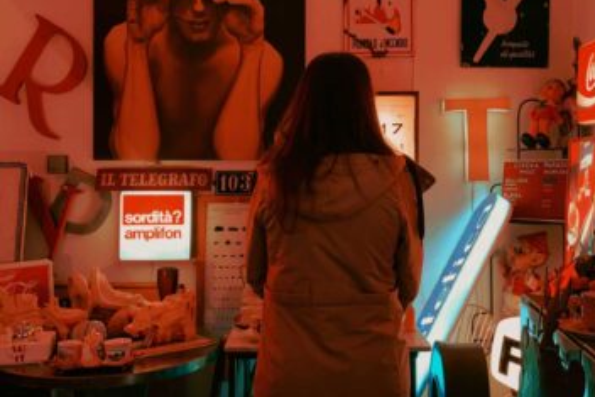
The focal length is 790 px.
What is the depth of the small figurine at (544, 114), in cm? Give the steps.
Edge pixels: (547, 80), (547, 150)
Physical size ≈ 29.0 cm
Apparent size = 150 - 80 = 70 px
Depth = focal length × physical size / apparent size = 790 × 29.0 / 70 = 327.3 cm
